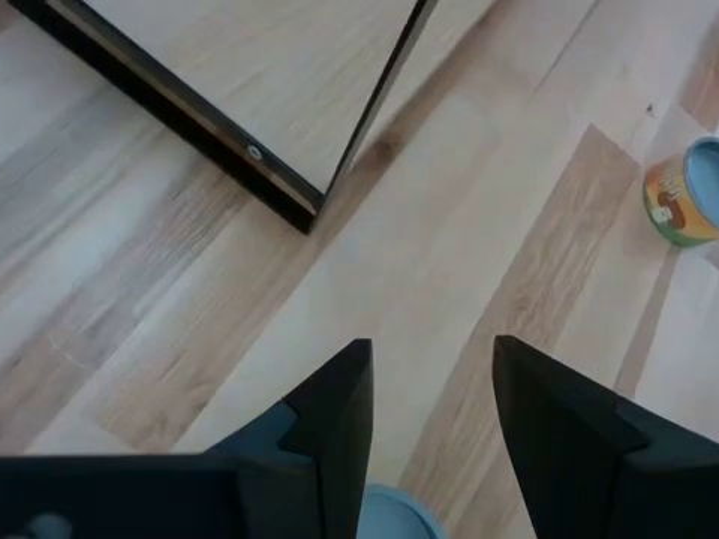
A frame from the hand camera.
- Do you know how far the fingertips are from the blue-topped can at (391, 514), in inches? Just the number.
= 3.5
